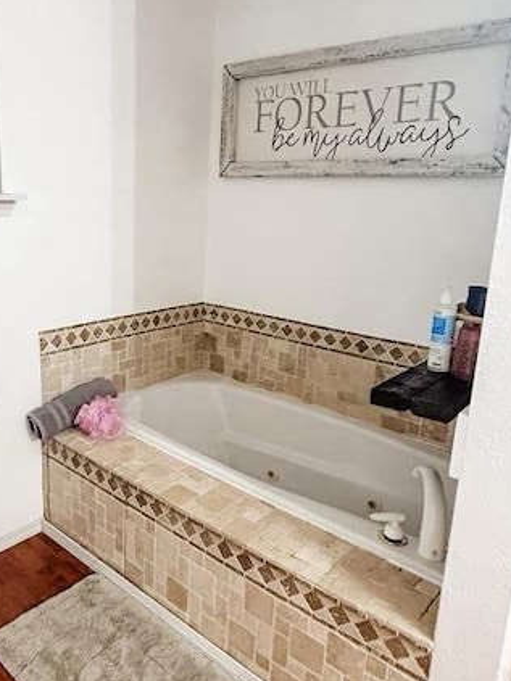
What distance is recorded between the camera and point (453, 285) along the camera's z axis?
7.50 feet

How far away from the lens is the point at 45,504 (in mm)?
2319

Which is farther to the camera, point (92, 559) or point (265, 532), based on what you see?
point (92, 559)

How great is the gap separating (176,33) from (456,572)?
2.32 meters

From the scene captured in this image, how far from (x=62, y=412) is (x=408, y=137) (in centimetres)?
173

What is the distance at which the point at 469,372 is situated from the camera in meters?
1.97

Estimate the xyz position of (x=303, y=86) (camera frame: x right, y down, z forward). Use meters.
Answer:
(0.18, -1.10, 2.45)

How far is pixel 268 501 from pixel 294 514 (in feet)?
0.31

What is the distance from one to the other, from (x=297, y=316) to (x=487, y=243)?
0.83m

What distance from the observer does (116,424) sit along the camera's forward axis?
7.35 ft

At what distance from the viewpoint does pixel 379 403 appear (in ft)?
5.95

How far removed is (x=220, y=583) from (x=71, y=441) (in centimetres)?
82

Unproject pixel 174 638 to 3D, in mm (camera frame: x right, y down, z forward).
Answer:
(-279, 967, 1861)

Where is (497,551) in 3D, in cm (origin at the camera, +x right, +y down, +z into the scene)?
(46, 42, 126)

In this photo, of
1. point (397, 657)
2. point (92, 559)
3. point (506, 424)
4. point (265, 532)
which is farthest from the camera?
point (92, 559)

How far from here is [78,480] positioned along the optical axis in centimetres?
213

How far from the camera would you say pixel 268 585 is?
164 cm

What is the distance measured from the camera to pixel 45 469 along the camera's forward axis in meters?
2.28

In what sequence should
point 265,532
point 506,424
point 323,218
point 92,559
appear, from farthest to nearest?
point 323,218 → point 92,559 → point 265,532 → point 506,424

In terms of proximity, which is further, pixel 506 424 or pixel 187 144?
pixel 187 144

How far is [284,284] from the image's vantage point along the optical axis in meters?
2.69

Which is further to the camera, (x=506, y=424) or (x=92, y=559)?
(x=92, y=559)

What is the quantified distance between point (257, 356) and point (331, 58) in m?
1.36
